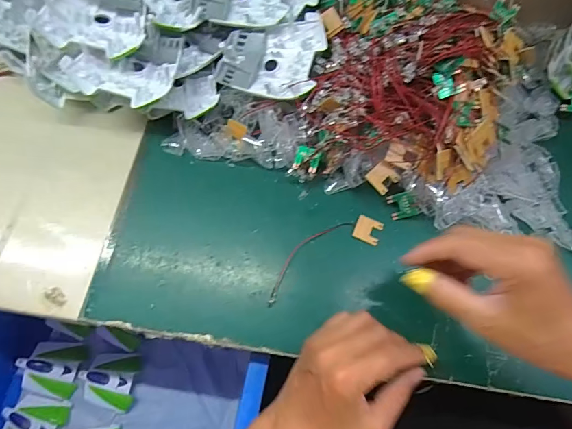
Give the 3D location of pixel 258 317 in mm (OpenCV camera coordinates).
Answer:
(-26, 98, 364)

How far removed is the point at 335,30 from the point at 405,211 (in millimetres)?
204

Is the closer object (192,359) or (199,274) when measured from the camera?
(199,274)

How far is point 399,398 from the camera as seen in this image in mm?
295

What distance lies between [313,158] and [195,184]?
130mm

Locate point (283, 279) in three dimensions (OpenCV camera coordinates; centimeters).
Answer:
(-0.2, 6.4, 37.4)

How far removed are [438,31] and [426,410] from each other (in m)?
0.48

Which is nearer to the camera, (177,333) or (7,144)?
(177,333)

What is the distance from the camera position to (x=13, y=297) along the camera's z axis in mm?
378

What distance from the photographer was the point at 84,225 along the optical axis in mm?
403

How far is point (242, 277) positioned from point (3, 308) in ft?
0.76

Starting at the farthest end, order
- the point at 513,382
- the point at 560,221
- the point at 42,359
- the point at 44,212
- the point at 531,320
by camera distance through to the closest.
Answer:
the point at 42,359 > the point at 44,212 > the point at 560,221 > the point at 513,382 > the point at 531,320

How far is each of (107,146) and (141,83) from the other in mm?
89

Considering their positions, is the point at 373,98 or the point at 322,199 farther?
the point at 322,199

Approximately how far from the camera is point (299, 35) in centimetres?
40.8

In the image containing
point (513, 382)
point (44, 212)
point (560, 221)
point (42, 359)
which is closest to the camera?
point (513, 382)

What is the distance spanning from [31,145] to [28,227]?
10.0cm

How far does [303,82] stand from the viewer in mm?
392

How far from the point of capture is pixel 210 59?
1.396 feet

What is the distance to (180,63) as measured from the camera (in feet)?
1.35

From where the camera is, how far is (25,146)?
17.28 inches

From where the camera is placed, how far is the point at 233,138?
41.5 centimetres

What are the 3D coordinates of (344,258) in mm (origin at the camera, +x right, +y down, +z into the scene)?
(59, 44, 384)
